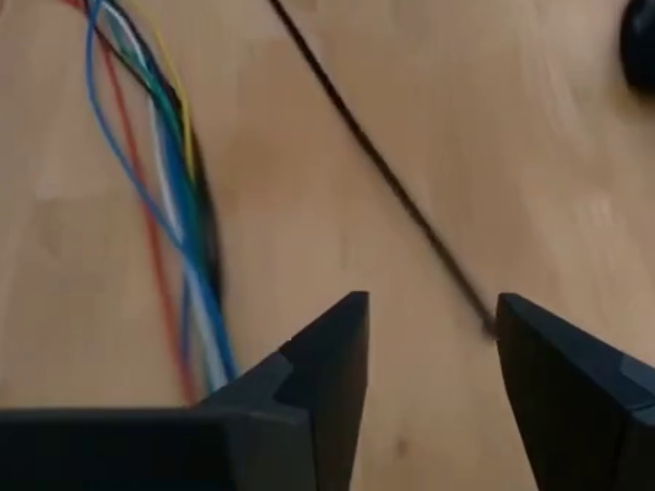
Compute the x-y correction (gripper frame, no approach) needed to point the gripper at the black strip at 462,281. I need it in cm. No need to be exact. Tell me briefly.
Move 2 cm right and 3 cm down.
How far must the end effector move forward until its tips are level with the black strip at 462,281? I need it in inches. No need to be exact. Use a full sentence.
Only counting the approach direction, the black strip at 462,281 is forward of the fingertip plane by 3 in.
